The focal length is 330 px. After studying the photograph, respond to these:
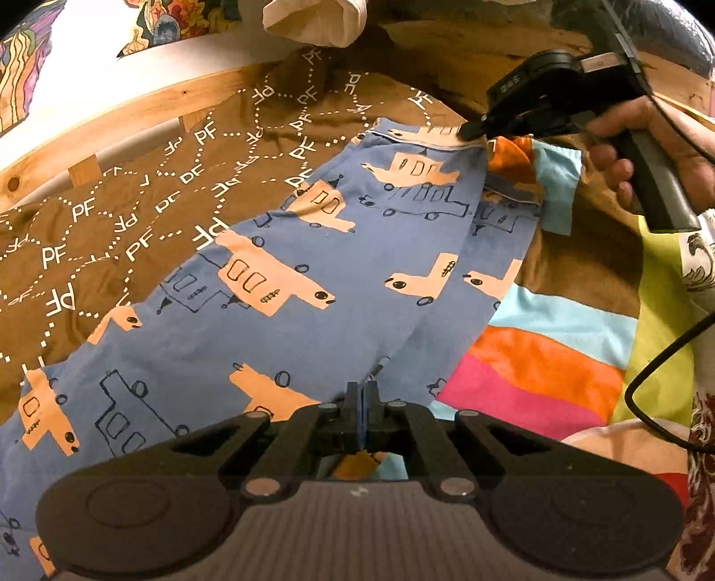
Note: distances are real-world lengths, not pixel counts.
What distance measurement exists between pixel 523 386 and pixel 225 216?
255 millimetres

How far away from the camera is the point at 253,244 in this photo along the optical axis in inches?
9.05

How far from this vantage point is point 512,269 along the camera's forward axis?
223mm

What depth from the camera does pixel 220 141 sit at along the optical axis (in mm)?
365

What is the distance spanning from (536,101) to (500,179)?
10.0 cm

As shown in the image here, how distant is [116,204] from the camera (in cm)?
30.3

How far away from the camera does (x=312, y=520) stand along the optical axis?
4.9cm

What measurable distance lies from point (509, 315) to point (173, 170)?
1.325 ft

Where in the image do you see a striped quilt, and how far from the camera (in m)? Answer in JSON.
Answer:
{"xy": [536, 357], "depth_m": 0.180}

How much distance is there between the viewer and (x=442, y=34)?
0.419 meters

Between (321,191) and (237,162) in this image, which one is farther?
(237,162)

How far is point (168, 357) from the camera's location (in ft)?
0.563

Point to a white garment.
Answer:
(312, 22)

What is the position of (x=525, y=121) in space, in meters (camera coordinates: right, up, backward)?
(0.139, 0.158, -0.221)

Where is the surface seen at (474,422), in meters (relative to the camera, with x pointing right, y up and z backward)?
(0.032, -0.032, -0.086)

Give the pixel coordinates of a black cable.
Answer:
(661, 357)

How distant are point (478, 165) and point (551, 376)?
0.640ft

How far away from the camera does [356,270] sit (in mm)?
228

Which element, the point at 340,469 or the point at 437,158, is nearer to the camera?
the point at 340,469

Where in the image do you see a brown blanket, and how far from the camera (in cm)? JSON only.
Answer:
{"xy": [111, 223], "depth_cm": 29.0}

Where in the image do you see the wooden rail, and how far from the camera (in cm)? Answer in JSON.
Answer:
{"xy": [133, 107], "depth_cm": 31.6}

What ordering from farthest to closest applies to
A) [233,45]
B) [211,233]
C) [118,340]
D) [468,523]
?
1. [233,45]
2. [211,233]
3. [118,340]
4. [468,523]
